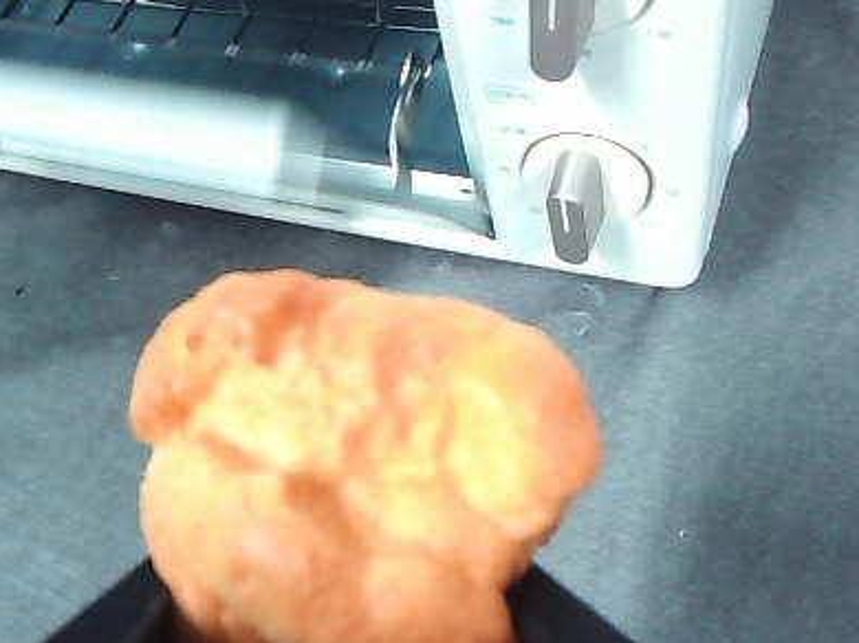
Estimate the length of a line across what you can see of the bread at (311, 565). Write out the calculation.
Physical span ≈ 3.7 cm
Opposite edges: (153, 565), (529, 565)
Apparent span = 529 − 153 = 376 px
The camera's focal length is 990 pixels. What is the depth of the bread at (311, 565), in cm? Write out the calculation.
Depth = focal length × physical span / apparent span = 990 × 3.7 / 376 = 9.7 cm
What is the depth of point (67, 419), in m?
0.383
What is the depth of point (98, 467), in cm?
36.8
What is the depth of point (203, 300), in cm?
10.4
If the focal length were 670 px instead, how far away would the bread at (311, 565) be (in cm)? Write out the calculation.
Depth = focal length × physical span / apparent span = 670 × 3.7 / 376 = 6.6 cm
